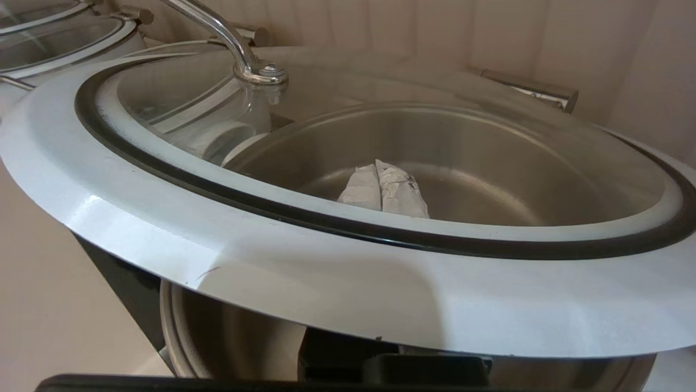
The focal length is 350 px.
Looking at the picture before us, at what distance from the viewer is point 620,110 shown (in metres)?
0.34

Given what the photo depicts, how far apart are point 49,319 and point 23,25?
0.79 meters

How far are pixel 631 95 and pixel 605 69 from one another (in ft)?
0.11

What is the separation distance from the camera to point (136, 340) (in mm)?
318

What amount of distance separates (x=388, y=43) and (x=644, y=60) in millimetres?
281

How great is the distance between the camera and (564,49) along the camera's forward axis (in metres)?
0.35

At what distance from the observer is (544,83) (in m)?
0.37

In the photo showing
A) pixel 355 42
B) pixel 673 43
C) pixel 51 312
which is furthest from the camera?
pixel 355 42

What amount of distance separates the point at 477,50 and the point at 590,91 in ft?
0.41

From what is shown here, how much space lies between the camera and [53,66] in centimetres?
60.3

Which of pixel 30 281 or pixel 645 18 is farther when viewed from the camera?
pixel 30 281

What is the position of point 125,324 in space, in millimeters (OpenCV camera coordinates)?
(-215, 122, 332)

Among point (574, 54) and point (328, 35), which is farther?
point (328, 35)

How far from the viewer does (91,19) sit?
822 mm

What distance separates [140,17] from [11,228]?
1.800ft

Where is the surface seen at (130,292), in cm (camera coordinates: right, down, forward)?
(-23.0, 9.9, 36.3)

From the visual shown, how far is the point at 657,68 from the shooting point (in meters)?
0.31

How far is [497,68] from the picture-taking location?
0.40 metres

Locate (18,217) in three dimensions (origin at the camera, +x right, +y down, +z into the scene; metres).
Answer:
(-0.476, 0.029, 0.497)

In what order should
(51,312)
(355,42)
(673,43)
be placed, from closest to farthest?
(673,43), (51,312), (355,42)

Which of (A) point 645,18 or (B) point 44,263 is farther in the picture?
(B) point 44,263

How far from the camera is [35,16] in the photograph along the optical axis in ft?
2.82

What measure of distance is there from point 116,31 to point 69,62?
0.492 ft
